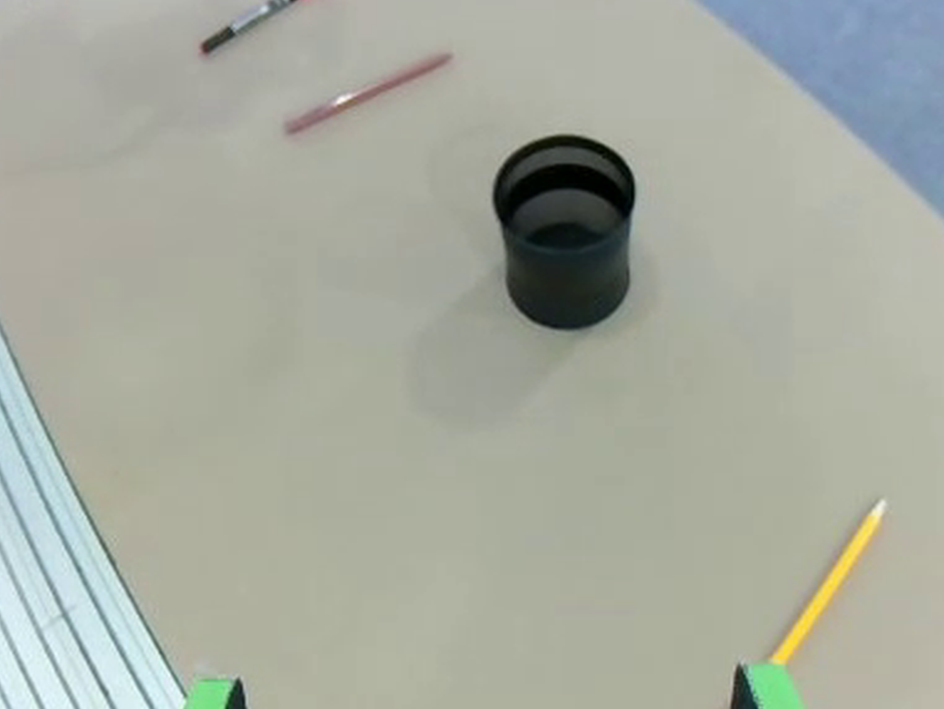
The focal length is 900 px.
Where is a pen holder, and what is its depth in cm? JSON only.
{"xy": [566, 192], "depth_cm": 55.1}
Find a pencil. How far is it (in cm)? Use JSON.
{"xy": [863, 534], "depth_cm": 51.0}
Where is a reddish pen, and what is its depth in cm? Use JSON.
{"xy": [422, 68], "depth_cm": 66.9}
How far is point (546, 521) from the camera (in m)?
0.54
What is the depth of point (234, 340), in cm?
60.8
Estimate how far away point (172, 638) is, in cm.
54.4
